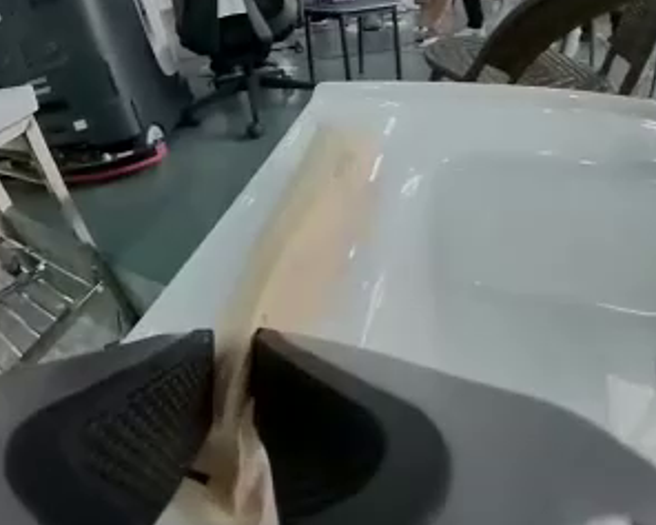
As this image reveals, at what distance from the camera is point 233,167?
3.585 feet

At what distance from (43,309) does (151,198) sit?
0.483 m

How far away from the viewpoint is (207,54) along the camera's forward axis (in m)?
1.026

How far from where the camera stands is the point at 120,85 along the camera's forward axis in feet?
2.852

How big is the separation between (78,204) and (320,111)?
3.592ft

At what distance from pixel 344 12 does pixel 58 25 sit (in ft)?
3.690

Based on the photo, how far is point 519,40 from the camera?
0.408 metres

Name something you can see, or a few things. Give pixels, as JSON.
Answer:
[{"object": "white rectangular ceramic sink", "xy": [517, 171]}, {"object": "pale tan flat strip", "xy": [324, 211]}]

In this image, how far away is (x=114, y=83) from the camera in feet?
2.776

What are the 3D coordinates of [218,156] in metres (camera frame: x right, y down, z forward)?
(-0.401, -0.387, 1.151)

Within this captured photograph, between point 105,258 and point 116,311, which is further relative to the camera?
point 116,311

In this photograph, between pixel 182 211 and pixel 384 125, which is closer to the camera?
pixel 384 125

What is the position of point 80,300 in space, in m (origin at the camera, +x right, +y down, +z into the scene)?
(-0.642, 0.136, 0.761)

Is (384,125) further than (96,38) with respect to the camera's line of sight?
No

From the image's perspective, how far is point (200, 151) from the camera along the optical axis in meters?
1.178

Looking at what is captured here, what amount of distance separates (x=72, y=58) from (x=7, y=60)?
11.32 inches

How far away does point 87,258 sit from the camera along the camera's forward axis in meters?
0.796

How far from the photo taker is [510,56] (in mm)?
438
